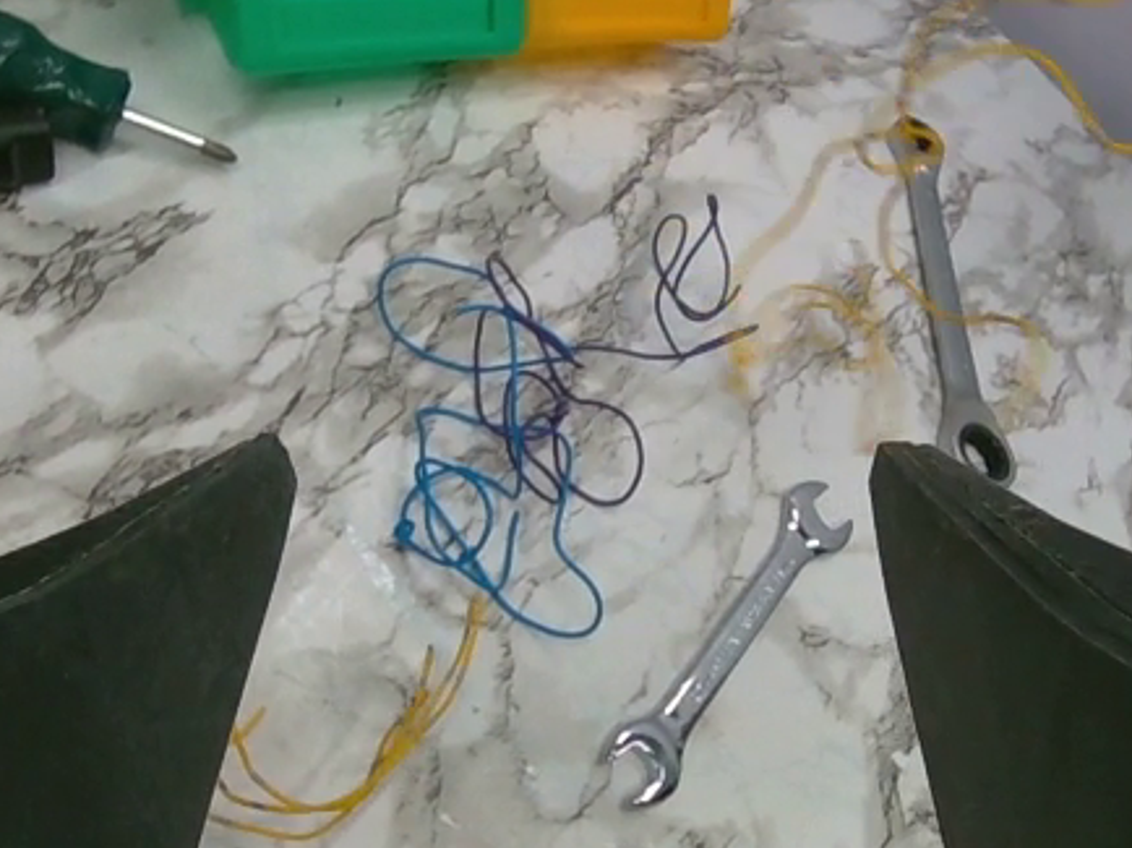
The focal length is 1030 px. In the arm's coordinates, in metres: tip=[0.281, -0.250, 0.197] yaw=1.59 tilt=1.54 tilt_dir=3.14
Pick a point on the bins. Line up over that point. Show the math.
Bins: at (309, 32)
Going straight down, the gripper lands at: (336, 775)
Gap right in the picture ≈ -0.060 m
Gap up in the picture ≈ 0.235 m
Picture right, in the arm's axes = (cos(yaw), sin(yaw)) = (cos(1.59), sin(1.59)) = (-0.019, 1.000)
Picture up, in the arm's axes = (-sin(yaw), cos(yaw)) = (-1.000, -0.019)
Move = gap right × picture right + gap up × picture up = -0.060 × (-0.019, 1.000) + 0.235 × (-1.000, -0.019) = (-0.234, -0.064) m
Goal = tip + move = (0.281, -0.250) + (-0.234, -0.064) = (0.047, -0.314) m
Distance to move = √((-0.234)² + (-0.064)²) = 0.243 m
Lined up already (within 0.02 m)? 0.243 ≥ 0.02, so no
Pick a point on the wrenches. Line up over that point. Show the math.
Wrenches: at (723, 651)
Going straight down, the gripper lands at: (336, 775)
Gap right in the picture ≈ 0.122 m
Gap up in the picture ≈ 0.053 m
Picture right, in the arm's axes = (cos(yaw), sin(yaw)) = (cos(1.59), sin(1.59)) = (-0.019, 1.000)
Picture up, in the arm's axes = (-sin(yaw), cos(yaw)) = (-1.000, -0.019)
Move = gap right × picture right + gap up × picture up = 0.122 × (-0.019, 1.000) + 0.053 × (-1.000, -0.019) = (-0.055, 0.121) m
Goal = tip + move = (0.281, -0.250) + (-0.055, 0.121) = (0.226, -0.129) m
Distance to move = √((-0.055)² + 0.121²) = 0.133 m
Lined up already (within 0.02 m)? 0.133 ≥ 0.02, so no
